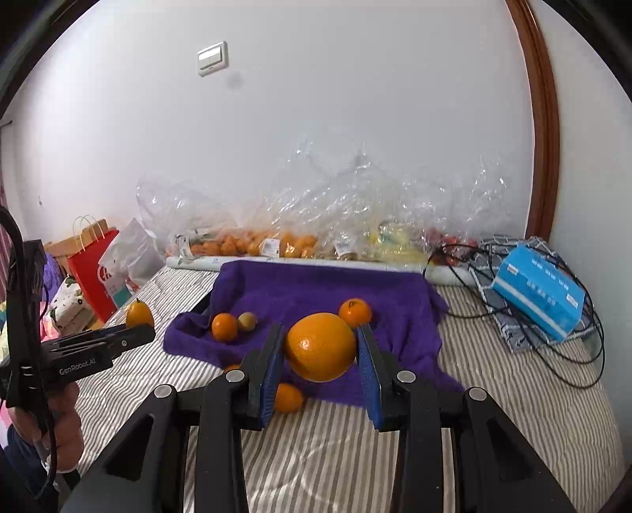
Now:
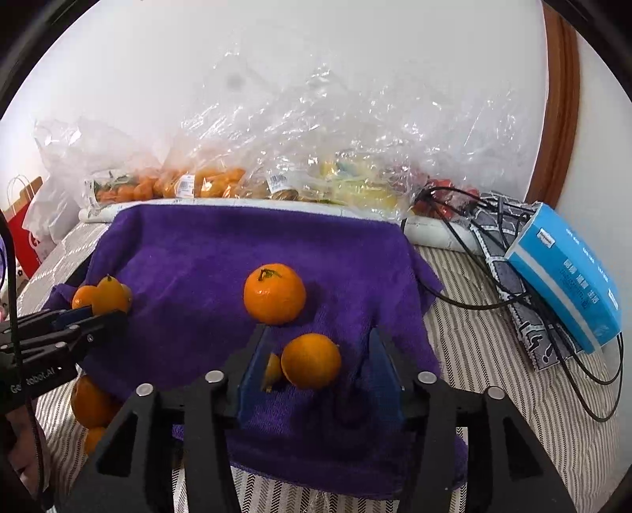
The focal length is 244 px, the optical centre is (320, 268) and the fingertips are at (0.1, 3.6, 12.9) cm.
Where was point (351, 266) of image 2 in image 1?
[394, 299]
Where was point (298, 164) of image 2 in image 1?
[356, 236]
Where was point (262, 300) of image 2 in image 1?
[351, 317]
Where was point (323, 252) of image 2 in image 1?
[377, 292]
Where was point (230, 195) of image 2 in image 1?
[307, 256]
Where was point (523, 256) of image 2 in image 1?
[501, 283]
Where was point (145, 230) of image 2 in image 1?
[246, 278]
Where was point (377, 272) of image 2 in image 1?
[409, 302]
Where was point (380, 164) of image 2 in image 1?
[408, 235]
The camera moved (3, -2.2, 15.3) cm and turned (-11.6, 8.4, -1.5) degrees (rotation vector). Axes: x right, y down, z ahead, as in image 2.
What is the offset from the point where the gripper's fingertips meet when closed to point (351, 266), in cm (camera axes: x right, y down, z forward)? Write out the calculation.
In image 1: (394, 299)
Lens distortion: too large to triangulate
Depth by eye ≈ 21.7 cm
Right of the camera = (x − centre x) × depth ÷ focal length = (351 − 320) × 21.7 ÷ 244 = 2.8 cm
Down from the camera = (y − centre y) × depth ÷ focal length = (266 − 268) × 21.7 ÷ 244 = -0.2 cm
Offset = (right, down, depth) − fingertips = (2.8, -0.2, 21.7) − (0.1, 3.6, 12.9) = (2.7, -3.8, 8.8) cm
Between the fingers? no
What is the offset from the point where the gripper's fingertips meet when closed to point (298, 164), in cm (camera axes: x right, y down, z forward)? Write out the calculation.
In image 1: (356, 236)
Lens distortion: too large to triangulate
Depth by eye ≈ 27.2 cm
Right of the camera ≈ -2.7 cm
Down from the camera ≈ -12.5 cm
Offset = (right, down, depth) − fingertips = (-2.7, -12.5, 27.2) − (0.1, 3.6, 12.9) = (-2.8, -16.1, 14.3) cm
Between the fingers? no
